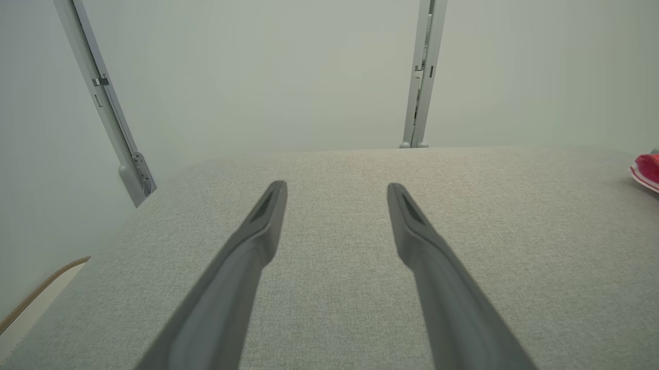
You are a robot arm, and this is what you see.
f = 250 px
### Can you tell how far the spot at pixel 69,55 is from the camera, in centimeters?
60.6 cm, roughly.

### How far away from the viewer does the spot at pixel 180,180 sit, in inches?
Close to 19.2 in.

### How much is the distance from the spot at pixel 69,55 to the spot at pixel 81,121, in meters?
About 0.170 m.

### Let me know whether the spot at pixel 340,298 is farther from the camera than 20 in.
No.

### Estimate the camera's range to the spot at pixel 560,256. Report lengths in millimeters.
Roughly 284 mm from the viewpoint.

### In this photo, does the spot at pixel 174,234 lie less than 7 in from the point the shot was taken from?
No.

